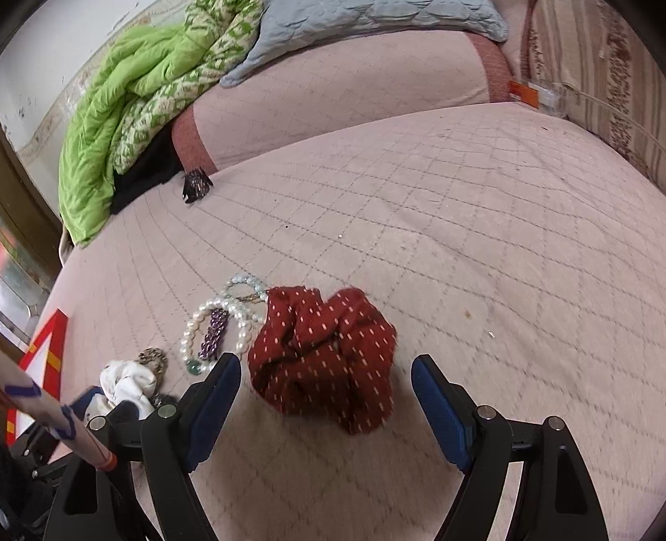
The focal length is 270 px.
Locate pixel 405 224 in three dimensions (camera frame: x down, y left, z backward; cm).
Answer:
(-4.1, -6.3, -22.4)

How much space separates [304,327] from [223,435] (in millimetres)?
92

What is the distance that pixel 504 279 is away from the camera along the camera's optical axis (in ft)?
0.525

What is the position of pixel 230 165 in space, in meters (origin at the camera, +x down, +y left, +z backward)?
(-0.229, 0.217, -0.512)

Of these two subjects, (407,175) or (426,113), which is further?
(426,113)

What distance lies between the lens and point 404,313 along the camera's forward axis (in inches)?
6.60

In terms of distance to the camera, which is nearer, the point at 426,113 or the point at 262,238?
the point at 262,238

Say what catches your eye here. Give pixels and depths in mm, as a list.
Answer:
- red dotted scrunchie (326, 354): 131 mm

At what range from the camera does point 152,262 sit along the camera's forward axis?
312 millimetres

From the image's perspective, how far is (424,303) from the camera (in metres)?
0.168

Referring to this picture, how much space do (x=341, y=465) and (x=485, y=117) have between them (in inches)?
20.36

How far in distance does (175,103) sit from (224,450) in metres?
0.632

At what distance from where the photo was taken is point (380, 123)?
41.3 centimetres

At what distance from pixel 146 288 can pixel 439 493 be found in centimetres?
35.3

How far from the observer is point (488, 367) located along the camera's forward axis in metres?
0.126

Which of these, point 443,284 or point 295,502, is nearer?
point 295,502

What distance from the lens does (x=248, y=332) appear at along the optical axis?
0.188m

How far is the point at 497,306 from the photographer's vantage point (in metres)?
0.149
